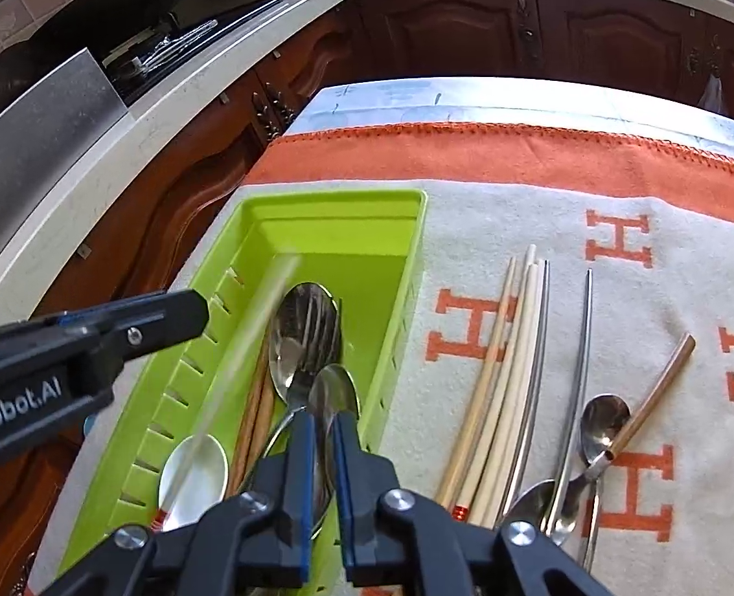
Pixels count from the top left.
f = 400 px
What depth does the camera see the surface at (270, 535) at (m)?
0.068 meters.

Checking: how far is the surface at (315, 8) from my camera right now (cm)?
49.7 centimeters.

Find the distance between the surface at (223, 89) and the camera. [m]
0.367 meters.

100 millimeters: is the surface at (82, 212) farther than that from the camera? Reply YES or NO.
YES.

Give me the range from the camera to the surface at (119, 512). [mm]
144 millimeters.

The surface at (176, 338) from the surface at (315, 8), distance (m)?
0.601 meters.

